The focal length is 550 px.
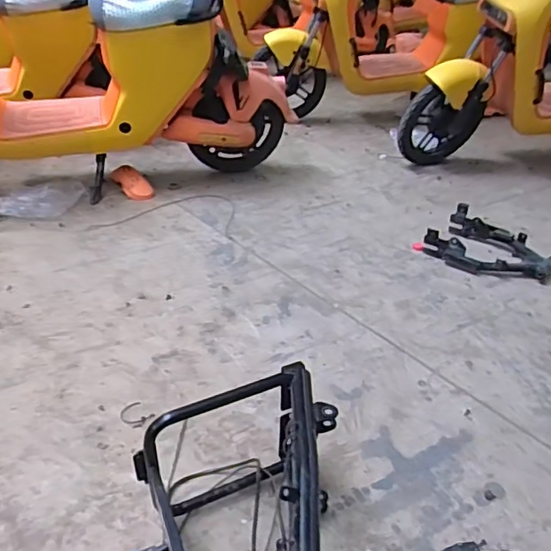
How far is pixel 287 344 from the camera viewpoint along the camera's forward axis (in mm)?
1248

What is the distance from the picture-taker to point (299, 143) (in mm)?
2410

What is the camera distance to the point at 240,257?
1.590m

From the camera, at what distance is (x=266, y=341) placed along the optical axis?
1238 millimetres

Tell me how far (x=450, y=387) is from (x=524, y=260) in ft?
1.853

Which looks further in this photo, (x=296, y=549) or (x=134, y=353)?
(x=134, y=353)

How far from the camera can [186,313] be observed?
1.342m

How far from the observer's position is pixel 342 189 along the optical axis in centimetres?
200.7

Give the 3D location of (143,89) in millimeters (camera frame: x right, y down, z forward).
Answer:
(-424, -597, 1780)

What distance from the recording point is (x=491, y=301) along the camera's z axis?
4.612 feet

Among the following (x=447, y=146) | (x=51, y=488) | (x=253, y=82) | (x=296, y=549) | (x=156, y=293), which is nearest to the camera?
(x=296, y=549)

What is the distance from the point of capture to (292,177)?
2070 millimetres

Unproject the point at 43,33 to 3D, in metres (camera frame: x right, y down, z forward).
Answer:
(-0.878, -0.914, 2.100)

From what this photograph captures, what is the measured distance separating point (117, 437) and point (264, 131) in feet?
4.432

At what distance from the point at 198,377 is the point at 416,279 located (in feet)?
2.237

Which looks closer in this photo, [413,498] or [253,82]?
[413,498]

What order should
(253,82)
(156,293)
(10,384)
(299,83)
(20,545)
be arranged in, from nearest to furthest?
(20,545), (10,384), (156,293), (253,82), (299,83)

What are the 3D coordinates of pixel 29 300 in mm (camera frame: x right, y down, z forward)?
(-627, 63, 1387)

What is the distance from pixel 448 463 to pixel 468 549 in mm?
189

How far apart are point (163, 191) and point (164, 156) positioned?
288 millimetres

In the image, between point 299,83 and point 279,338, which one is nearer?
point 279,338

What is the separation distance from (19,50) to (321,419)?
6.393 ft

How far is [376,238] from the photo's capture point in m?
1.700
